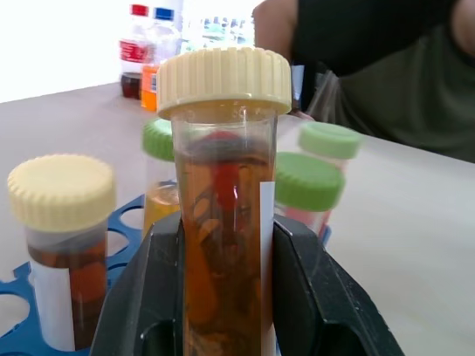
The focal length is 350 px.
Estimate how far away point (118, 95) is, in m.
0.707
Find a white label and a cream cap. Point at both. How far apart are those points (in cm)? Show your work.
White label: at (52, 292), depth ≈ 13.2 cm
Cream cap: at (60, 194), depth ≈ 11.4 cm
Gap across the image ≈ 3.9 cm
Depth gap = 13.2 - 11.4 = 1.8 cm
Distance = sqrt(gap across the image^2 + depth gap^2) = sqrt(3.9^2 + 1.8^2) = 4.3 cm
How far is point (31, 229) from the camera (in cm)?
12.0
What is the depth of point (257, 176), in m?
0.080
